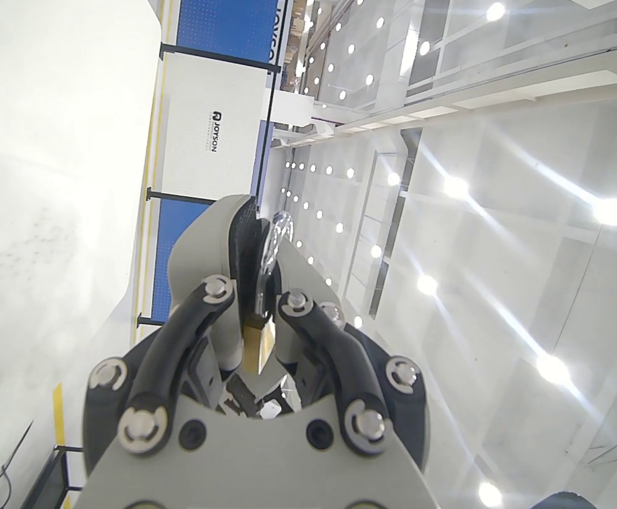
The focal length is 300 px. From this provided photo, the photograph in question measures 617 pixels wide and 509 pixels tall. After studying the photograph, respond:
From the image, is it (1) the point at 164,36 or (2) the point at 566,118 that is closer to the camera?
(1) the point at 164,36

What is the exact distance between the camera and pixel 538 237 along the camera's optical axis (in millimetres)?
6736

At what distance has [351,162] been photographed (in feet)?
30.717

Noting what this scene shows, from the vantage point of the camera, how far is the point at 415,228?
8.566 m

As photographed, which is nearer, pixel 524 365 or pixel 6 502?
pixel 6 502

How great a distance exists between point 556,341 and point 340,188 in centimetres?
642.9

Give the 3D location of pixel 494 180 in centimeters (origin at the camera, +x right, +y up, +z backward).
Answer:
(420.1, 167.5, -720.8)

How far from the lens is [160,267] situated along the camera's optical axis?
3459 millimetres

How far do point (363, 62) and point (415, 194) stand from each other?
3.942m

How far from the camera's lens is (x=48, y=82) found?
9.27 inches

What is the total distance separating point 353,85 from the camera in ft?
27.963

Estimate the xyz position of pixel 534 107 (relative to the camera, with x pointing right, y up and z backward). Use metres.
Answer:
(4.799, 3.107, -6.545)

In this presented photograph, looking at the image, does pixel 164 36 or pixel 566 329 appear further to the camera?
pixel 566 329

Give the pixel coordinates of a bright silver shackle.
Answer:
(273, 237)

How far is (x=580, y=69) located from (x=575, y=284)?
4200 millimetres

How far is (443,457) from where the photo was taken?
8144 mm

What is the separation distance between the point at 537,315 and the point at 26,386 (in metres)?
8.575

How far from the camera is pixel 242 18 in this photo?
8.585 ft
